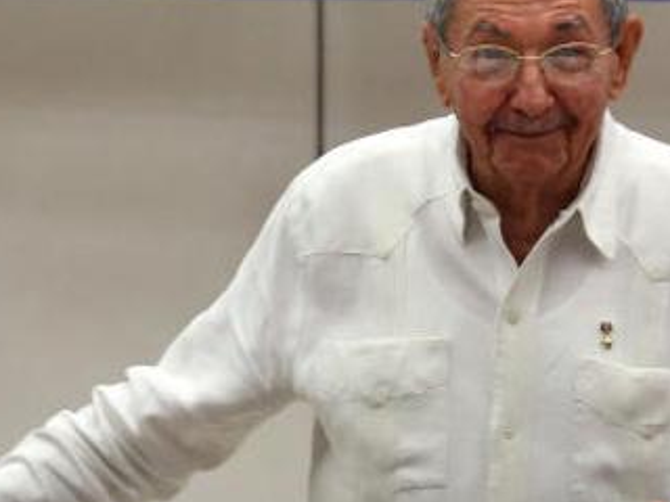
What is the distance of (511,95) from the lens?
16.2 feet

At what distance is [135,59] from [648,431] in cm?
255

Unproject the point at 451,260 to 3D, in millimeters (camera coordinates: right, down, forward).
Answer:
(119, 10, 5117)

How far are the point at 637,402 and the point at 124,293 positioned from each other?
2.62m

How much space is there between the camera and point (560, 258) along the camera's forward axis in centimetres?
509

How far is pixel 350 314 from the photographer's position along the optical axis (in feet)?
16.9

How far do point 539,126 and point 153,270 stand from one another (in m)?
2.63

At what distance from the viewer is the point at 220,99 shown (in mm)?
7459

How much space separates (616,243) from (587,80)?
0.21 meters

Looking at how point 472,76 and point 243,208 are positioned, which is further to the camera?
point 243,208

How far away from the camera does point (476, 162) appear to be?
5122 millimetres

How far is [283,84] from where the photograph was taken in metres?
7.45

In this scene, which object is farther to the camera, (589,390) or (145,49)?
(145,49)

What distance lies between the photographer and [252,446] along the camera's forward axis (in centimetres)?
760

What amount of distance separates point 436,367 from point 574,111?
297 millimetres

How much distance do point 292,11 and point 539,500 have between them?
2523 millimetres

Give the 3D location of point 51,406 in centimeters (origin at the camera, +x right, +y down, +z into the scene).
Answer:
(-43, 24, 758)

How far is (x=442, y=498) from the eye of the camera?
501 cm

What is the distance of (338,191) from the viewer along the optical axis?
5.28 m

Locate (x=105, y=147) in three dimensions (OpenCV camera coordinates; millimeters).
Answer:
(-342, -155, 7469)

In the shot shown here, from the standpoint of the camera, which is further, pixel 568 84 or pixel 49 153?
pixel 49 153
